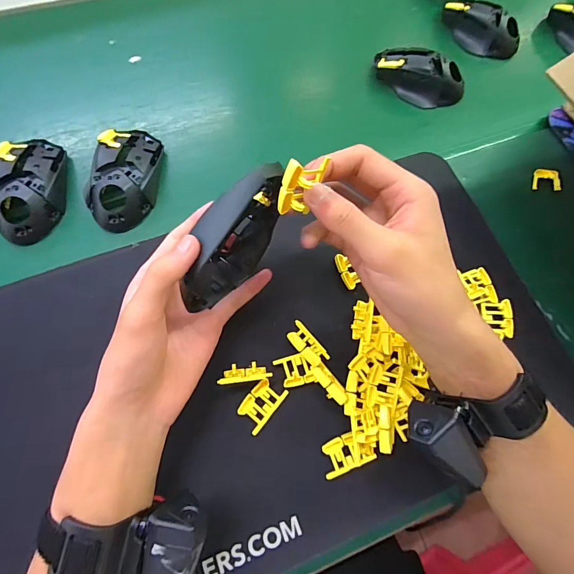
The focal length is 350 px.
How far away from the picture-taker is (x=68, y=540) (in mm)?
213

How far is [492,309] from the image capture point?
356mm

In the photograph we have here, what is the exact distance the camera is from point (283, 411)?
0.31m

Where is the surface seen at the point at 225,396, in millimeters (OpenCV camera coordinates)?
(-53, 92, 301)

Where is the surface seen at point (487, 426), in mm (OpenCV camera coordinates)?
(140, 97, 262)

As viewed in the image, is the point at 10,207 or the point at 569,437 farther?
the point at 10,207

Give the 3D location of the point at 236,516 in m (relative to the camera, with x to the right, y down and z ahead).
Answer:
(-0.041, 0.181, 0.290)

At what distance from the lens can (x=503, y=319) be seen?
0.35m

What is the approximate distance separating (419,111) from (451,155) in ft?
0.25

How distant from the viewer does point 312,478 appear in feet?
0.99

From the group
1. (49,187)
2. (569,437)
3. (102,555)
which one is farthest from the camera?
(49,187)

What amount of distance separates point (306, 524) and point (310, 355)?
0.427 feet

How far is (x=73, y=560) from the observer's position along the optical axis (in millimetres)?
211

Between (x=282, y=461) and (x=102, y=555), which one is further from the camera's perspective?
(x=282, y=461)

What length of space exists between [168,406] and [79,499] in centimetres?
7.2

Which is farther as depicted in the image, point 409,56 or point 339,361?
point 409,56

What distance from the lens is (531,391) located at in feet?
0.81

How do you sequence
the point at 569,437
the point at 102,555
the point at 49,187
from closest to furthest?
the point at 102,555 → the point at 569,437 → the point at 49,187

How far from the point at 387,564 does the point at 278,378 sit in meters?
0.33

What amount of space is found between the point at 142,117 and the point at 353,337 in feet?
1.16

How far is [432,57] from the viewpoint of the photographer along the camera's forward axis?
42.5 cm

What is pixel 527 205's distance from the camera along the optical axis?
0.40 metres

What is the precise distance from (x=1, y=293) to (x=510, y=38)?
66.8cm
